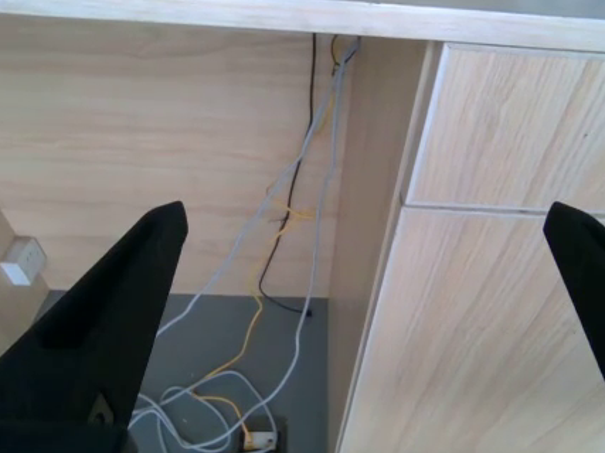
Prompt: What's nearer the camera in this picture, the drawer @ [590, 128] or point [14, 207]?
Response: The drawer @ [590, 128]

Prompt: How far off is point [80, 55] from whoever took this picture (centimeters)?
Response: About 85.1 centimeters

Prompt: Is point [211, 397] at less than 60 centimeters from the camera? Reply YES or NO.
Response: NO

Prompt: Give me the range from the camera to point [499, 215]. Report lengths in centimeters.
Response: About 26.9 centimeters

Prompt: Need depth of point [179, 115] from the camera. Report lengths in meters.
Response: About 0.922 meters

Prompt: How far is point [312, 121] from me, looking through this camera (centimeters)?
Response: About 89.8 centimeters

